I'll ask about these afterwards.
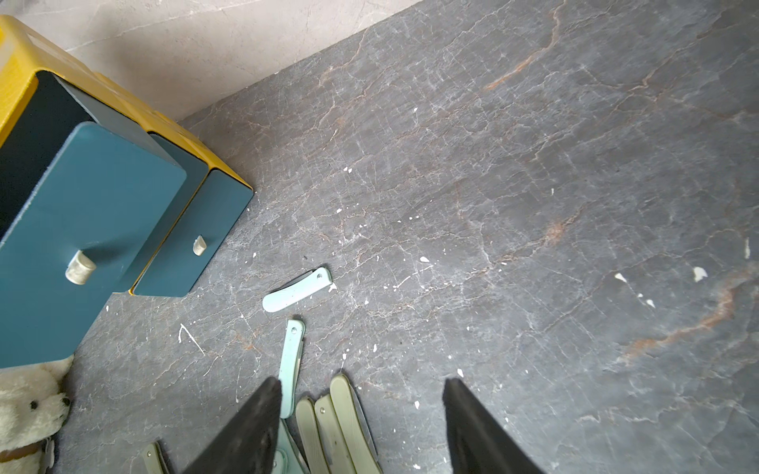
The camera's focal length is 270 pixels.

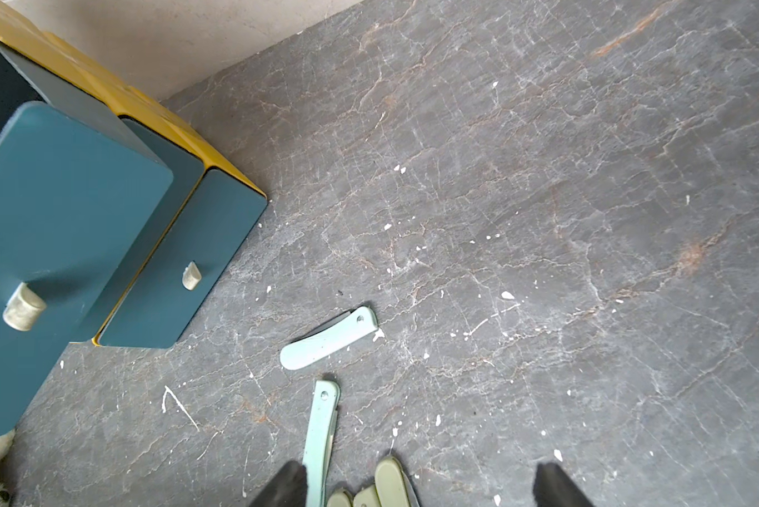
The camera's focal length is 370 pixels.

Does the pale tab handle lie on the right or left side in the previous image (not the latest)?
left
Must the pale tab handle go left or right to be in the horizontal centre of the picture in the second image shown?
right
